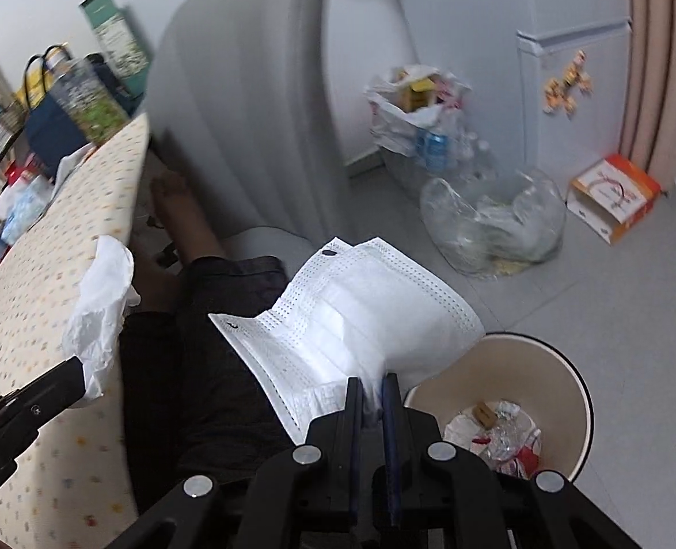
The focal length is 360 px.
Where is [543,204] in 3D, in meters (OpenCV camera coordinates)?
(0.450, -0.163, 0.679)

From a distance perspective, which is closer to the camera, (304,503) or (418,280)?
(304,503)

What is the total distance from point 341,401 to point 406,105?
1.029m

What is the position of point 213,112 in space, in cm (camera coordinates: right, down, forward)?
(-20.9, -26.8, 51.7)

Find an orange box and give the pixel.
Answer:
[612,190]

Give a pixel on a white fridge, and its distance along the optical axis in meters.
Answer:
[575,90], 0.629 meters

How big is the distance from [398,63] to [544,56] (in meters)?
0.587

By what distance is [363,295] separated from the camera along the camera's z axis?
13.8cm

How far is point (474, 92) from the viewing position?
84.3 centimetres

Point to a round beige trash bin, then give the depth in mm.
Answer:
[552, 360], 377 mm

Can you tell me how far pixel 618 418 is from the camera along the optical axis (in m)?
0.577

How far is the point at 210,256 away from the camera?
0.577 metres

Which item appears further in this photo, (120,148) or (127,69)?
(127,69)

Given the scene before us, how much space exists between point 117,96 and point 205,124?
0.858 feet

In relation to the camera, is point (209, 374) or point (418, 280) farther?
point (209, 374)

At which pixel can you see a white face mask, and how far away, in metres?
(362,314), 0.131 metres

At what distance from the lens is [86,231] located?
12.34 inches

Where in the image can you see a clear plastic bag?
(494, 222)

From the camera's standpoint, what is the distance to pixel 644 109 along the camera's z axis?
66.1 cm

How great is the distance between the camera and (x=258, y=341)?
0.478 feet

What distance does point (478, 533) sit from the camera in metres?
0.046

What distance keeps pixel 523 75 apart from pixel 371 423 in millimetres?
818
